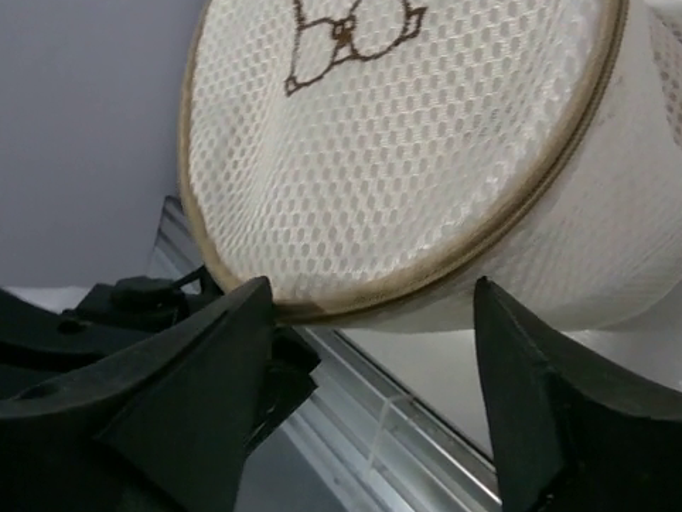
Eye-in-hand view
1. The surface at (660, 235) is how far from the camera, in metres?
0.176 m
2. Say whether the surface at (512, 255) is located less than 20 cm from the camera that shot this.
Yes
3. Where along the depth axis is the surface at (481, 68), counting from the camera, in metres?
0.129 m
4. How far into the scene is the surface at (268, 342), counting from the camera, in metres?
0.145 m
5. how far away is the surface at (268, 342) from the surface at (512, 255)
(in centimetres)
6.6 cm
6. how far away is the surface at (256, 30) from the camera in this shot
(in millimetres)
191 mm
